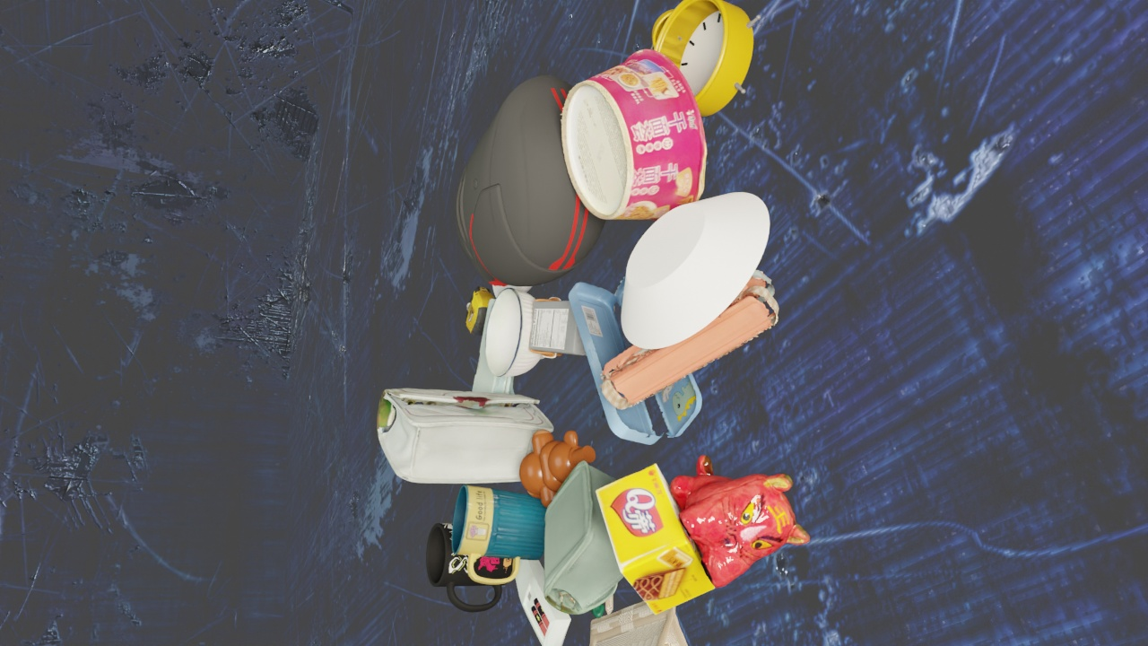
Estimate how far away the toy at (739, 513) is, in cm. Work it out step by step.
Edges: (701, 455), (754, 563)
Real size: about 10.0 cm
Size in pixels = sqrt((754 - 701)^2 + (563 - 455)^2) = 120 px
Focal length: about 820 px
Distance from the camera = focal length * real size / size in pixels = 820 * 10.0 / 120 = 68.3 cm
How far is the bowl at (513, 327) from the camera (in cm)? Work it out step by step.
Edges: (505, 288), (518, 375)
Real size: about 11.8 cm
Size in pixels = sqrt((518 - 505)^2 + (375 - 288)^2) = 88 px
Distance from the camera = focal length * real size / size in pixels = 820 * 11.8 / 88 = 110.0 cm
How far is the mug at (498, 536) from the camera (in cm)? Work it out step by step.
Edges: (498, 489), (498, 584)
Real size: about 11.6 cm
Size in pixels = 584 - 489 = 95 px
Distance from the camera = focal length * real size / size in pixels = 820 * 11.6 / 95 = 100.1 cm
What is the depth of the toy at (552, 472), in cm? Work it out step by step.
Edges: (522, 485), (576, 433)
Real size: about 8.9 cm
Size in pixels = sqrt((576 - 522)^2 + (485 - 433)^2) = 75 px
Distance from the camera = focal length * real size / size in pixels = 820 * 8.9 / 75 = 97.3 cm
